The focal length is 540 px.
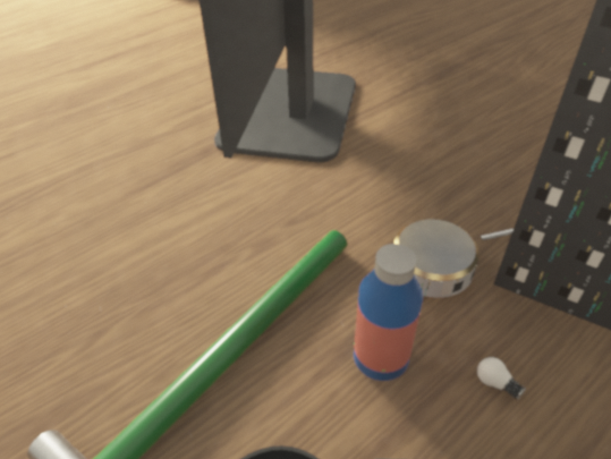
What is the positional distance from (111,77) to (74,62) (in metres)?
0.090

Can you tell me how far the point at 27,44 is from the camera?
947 mm

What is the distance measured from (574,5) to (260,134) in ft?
2.369

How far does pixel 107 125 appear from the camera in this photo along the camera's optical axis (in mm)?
765

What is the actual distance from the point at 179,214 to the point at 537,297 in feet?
1.314

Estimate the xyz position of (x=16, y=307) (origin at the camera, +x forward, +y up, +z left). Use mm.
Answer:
(538, -78, 288)

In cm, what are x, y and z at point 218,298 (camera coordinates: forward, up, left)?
(54.1, -7.0, 8.8)

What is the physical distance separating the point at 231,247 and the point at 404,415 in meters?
0.257

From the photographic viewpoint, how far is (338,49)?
0.917m

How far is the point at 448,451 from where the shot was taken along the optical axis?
426 mm

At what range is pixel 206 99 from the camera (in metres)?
0.811

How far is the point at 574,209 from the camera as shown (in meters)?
0.444

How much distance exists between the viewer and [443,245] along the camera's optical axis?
0.539 m

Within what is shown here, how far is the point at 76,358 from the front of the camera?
49.5 cm

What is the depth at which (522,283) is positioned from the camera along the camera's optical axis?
0.525 m

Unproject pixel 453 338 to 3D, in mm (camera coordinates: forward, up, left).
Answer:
(502, -103, -140)

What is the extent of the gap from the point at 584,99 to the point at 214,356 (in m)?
0.355
